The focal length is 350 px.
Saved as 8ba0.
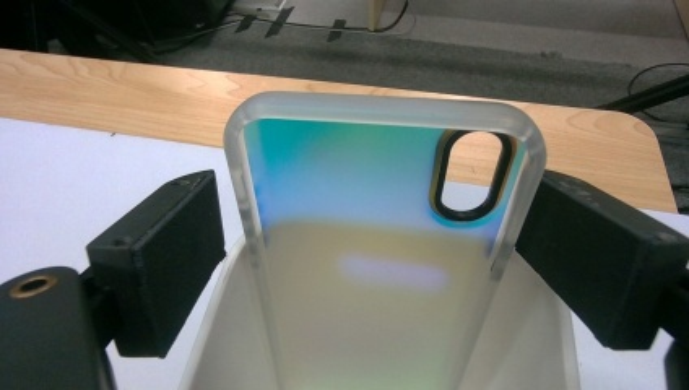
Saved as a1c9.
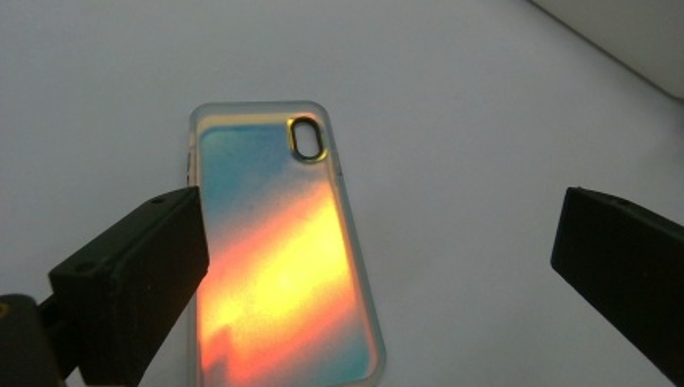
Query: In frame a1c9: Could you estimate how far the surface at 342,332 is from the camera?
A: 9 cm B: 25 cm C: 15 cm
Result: C: 15 cm
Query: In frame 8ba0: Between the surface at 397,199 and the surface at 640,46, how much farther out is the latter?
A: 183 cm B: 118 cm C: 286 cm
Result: B: 118 cm
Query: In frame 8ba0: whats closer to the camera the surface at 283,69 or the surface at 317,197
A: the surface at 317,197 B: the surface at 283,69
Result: A: the surface at 317,197
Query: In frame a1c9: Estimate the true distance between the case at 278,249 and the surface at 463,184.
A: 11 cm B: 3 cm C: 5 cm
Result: A: 11 cm
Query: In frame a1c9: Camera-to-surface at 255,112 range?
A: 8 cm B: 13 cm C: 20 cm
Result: C: 20 cm
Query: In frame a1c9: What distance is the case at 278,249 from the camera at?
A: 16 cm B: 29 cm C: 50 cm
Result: A: 16 cm
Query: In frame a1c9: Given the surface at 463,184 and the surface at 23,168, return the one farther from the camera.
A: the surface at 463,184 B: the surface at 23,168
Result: A: the surface at 463,184
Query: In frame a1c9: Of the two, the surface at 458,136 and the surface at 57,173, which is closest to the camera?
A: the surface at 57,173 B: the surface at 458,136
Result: A: the surface at 57,173
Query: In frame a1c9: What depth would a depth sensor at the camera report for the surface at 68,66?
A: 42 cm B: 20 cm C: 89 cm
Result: B: 20 cm
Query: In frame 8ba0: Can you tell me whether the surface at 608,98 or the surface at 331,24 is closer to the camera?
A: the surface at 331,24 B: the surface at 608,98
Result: B: the surface at 608,98
